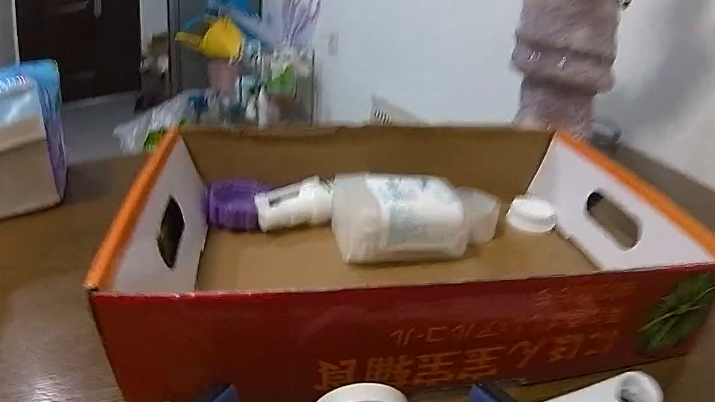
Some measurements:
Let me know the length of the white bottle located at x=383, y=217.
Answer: Around 88 millimeters
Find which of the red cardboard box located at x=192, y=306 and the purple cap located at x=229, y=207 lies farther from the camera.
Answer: The purple cap
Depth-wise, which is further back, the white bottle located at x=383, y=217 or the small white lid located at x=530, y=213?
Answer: The small white lid
